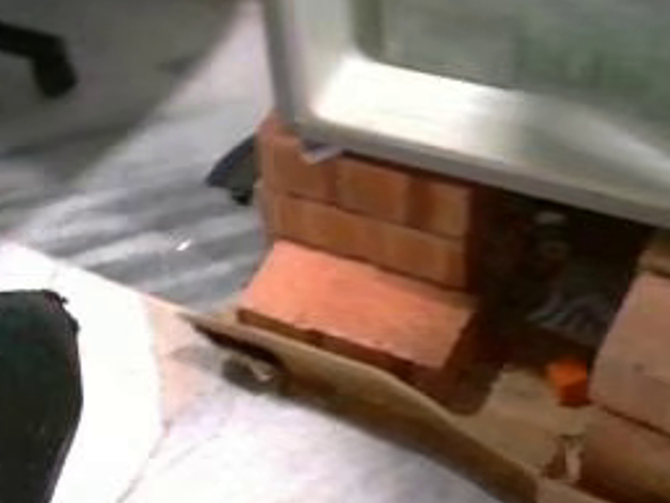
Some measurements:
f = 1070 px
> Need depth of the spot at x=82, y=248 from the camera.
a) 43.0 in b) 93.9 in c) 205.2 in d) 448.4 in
a)
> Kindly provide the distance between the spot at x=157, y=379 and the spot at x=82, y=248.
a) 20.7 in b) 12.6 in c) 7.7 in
c)
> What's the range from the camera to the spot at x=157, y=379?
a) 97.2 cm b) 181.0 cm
a)
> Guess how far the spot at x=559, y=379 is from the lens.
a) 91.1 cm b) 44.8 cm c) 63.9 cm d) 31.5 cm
a)
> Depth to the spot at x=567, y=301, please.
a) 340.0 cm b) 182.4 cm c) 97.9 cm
c)
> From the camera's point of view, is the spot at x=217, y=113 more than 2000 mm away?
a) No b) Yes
a)
